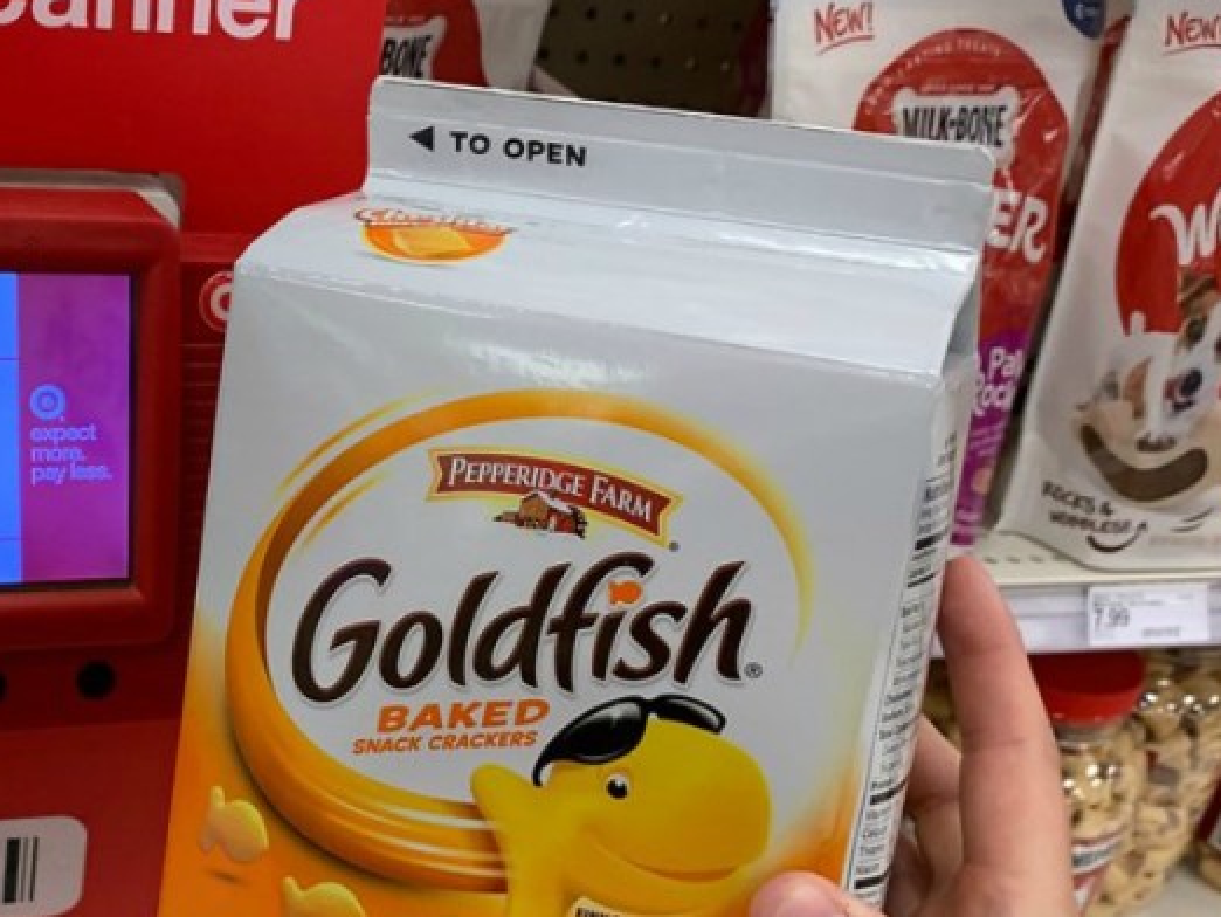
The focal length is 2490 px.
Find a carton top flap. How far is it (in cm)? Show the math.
Position in the image: (656, 228)
Opposite edges: (267, 235), (978, 256)
Size in pixels = sqrt((978 - 267)^2 + (256 - 235)^2) = 711 px
Actual size ≈ 16.0 cm
Distance from the camera = focal length * actual size / size in pixels = 2490 * 16.0 / 711 = 56.0 cm
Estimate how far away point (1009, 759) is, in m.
0.637
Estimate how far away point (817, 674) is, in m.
0.526
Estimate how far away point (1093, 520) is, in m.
0.859
